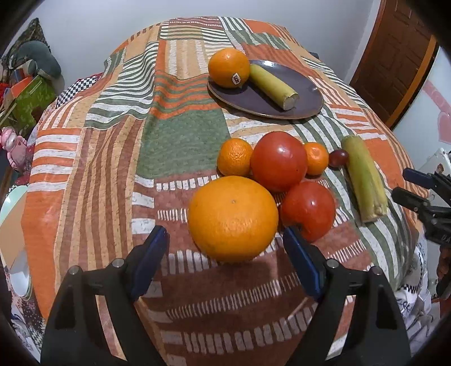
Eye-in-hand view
**Question:** gripper aperture needed for the big orange at (x=232, y=214)?
**Answer:** approx. 6.0 centimeters

